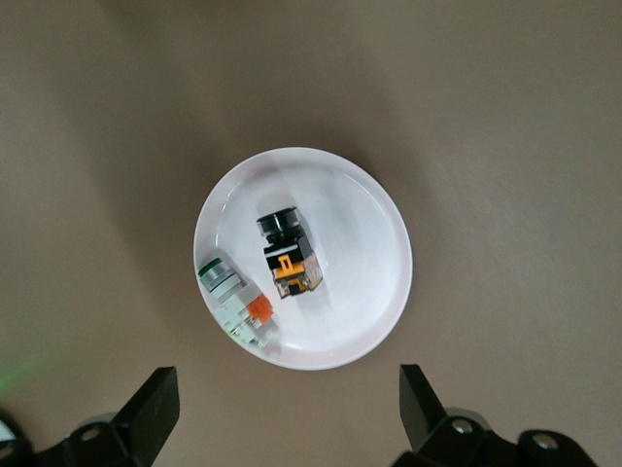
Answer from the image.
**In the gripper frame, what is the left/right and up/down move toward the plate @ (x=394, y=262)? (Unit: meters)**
right by 0.075, then up by 0.023

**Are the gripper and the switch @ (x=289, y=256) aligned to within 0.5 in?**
no

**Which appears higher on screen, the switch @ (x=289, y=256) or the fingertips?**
the switch @ (x=289, y=256)

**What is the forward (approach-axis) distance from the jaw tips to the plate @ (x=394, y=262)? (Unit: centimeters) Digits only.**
13.4

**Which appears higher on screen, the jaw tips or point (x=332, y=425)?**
the jaw tips

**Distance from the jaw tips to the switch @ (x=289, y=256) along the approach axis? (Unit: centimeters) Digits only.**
12.7

